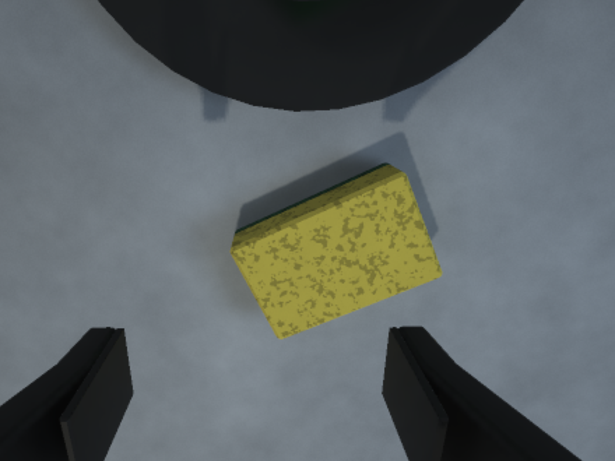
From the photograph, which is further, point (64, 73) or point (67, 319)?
point (67, 319)

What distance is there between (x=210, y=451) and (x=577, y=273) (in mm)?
282

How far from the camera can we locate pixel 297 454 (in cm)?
29.5

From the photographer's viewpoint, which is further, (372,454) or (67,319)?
(372,454)

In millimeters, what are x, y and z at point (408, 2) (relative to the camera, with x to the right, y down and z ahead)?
(47, -109, 190)

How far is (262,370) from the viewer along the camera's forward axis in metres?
0.266

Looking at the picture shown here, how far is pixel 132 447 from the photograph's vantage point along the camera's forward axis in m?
0.281

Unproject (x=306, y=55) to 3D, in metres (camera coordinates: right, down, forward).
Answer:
(-0.002, -0.087, 0.190)

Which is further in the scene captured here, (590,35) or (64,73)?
(590,35)

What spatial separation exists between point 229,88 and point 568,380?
11.64 inches

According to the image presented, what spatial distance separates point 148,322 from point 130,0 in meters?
0.187

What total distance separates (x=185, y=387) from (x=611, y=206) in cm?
29.3

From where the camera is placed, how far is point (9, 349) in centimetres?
24.3

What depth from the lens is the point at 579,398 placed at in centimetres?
29.6

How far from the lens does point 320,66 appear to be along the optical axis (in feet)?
0.625

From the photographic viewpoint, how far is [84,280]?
0.759ft

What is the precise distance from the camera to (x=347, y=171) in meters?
0.224
